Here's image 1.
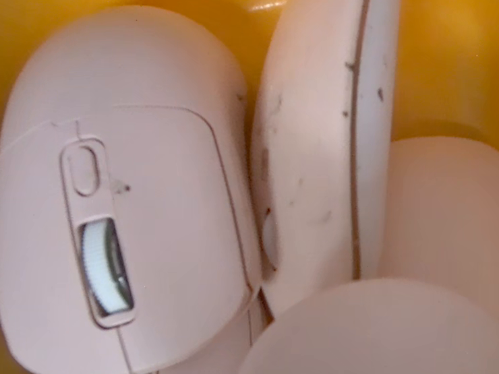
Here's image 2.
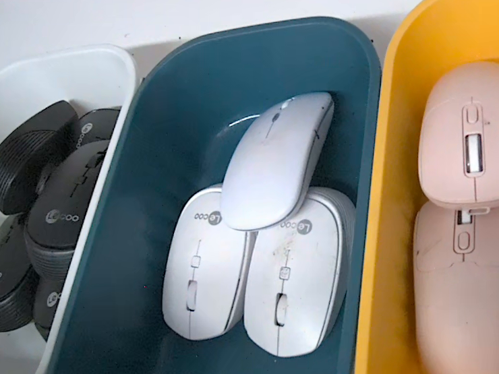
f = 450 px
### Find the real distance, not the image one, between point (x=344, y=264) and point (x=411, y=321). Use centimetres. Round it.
About 5 centimeters.

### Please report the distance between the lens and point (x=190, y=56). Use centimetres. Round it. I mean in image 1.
About 13 centimeters.

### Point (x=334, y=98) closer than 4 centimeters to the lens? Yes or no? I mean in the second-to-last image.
No.

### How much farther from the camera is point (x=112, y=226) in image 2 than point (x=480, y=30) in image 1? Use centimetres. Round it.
16 centimeters.

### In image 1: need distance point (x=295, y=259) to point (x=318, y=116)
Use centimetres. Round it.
About 3 centimeters.

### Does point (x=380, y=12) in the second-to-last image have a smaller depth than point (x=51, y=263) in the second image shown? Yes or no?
Yes.

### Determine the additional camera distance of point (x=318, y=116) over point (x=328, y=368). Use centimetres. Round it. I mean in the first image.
About 4 centimeters.

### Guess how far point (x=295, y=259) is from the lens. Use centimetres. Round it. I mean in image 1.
About 11 centimeters.

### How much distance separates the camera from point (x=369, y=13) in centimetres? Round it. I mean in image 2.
About 36 centimeters.

